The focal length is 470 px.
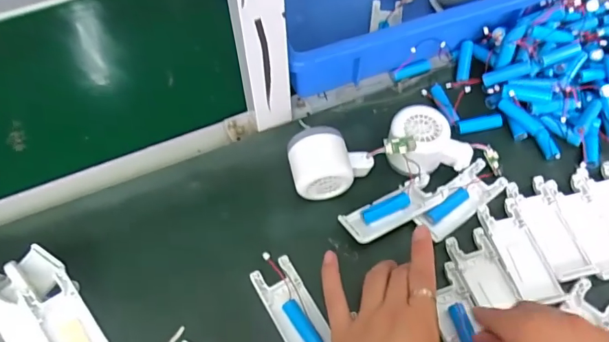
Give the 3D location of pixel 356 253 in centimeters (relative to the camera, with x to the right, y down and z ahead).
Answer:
(5.0, 8.0, 46.0)

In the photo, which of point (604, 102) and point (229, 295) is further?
point (604, 102)

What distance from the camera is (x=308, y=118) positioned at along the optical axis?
537 mm

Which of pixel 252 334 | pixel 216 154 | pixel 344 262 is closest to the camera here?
pixel 252 334

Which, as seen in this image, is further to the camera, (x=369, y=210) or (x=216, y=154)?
(x=216, y=154)

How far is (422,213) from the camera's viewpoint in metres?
0.462

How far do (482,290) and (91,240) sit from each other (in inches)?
14.48

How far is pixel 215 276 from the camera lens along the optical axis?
17.31 inches

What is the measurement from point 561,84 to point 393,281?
324mm

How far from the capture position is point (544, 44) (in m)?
0.535

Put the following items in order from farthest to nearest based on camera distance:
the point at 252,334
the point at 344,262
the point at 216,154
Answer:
the point at 216,154 → the point at 344,262 → the point at 252,334

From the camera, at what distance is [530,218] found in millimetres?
466

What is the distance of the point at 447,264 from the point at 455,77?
0.805 ft

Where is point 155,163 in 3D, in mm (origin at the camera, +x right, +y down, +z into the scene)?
(-159, -8, 508)

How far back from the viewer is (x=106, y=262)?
44.4 centimetres

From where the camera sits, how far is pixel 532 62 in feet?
1.731

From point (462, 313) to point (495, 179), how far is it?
0.155 meters

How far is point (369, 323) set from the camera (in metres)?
0.355

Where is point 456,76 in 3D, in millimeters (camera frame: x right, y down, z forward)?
(182, -113, 568)

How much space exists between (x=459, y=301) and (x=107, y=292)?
31.8cm

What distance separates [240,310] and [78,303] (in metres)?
0.144

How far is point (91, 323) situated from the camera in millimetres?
419

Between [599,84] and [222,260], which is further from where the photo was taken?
[599,84]
